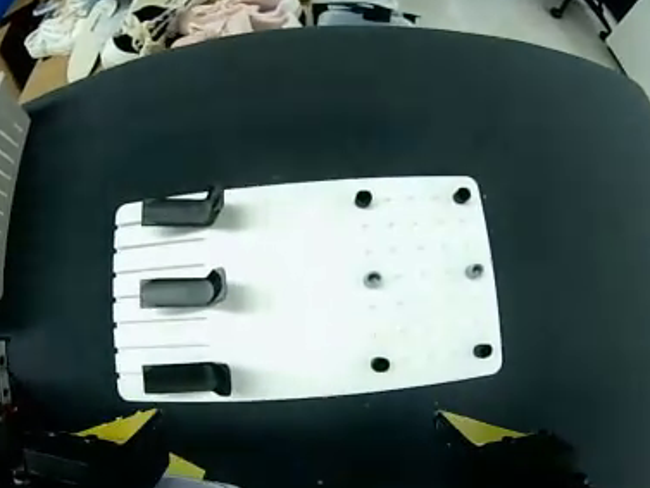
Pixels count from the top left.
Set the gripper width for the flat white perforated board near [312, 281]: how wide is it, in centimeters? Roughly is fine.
roughly 16 cm
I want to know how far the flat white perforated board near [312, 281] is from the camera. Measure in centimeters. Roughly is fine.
roughly 26 cm
